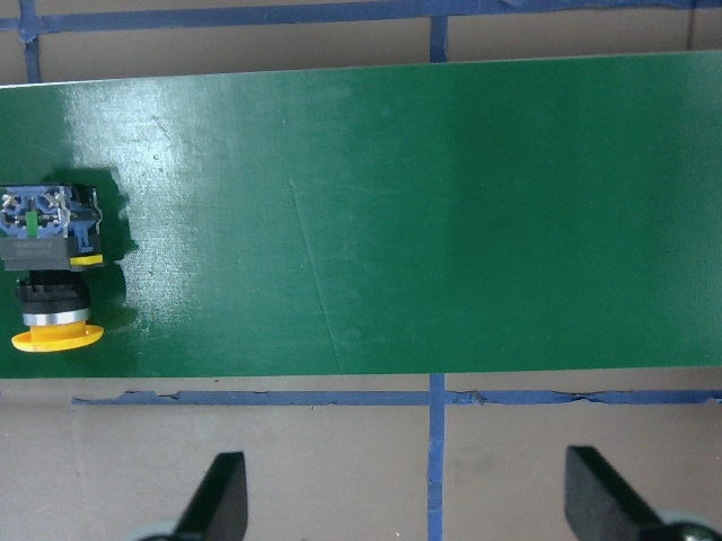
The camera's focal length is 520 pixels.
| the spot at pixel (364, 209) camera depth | 25 centimeters |
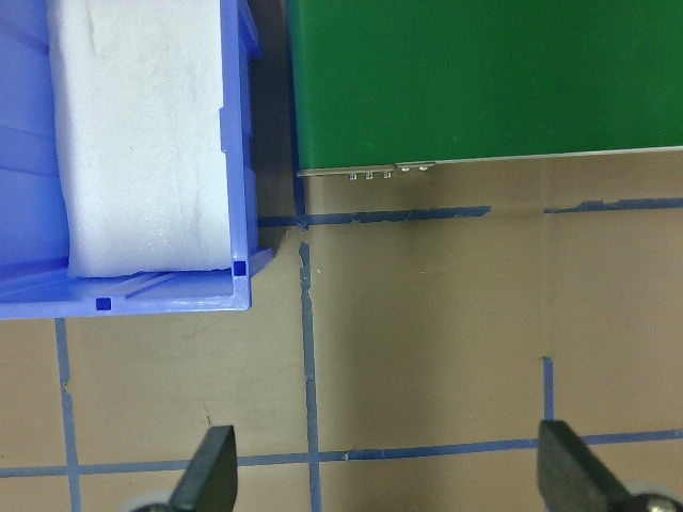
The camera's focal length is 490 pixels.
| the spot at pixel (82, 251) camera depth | 44 centimeters |
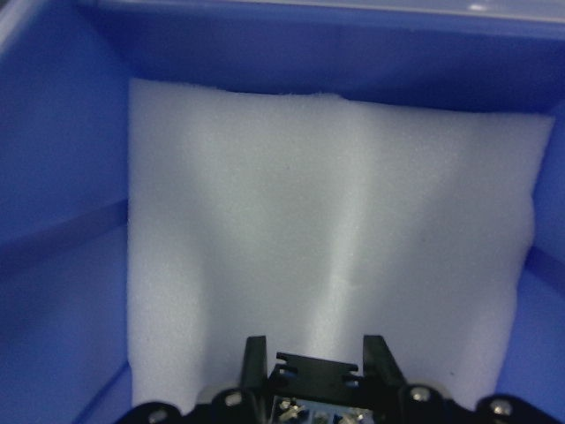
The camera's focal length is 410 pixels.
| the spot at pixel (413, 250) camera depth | 17 centimeters |
